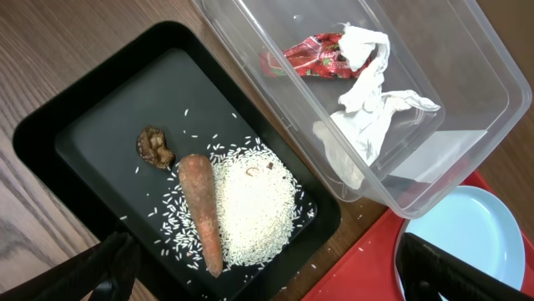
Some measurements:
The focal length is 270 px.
<question>how far left-right is the carrot stick located at [203, 208] relative to the hand</question>
<answer>Left: 62 mm</answer>
<question>Should the TCP slide left or right to align with the black tray located at [50, 143]?</question>
<answer>Left</answer>
<question>What lateral correction lines the TCP up with the red wrapper located at [313, 57]?</question>
<answer>Right: 52 mm</answer>
<question>The brown scrap located at [154, 146], left of the hand or right of it?</question>
<answer>Left</answer>
<question>fingertips to the black tray located at [50, 143], forward component along the gripper's pointing direction only?</question>
<answer>167 mm</answer>
<question>Up-down offset from the TCP line to the red wrapper located at [313, 57], per the wrist camera?</question>
<answer>Up: 33 mm</answer>
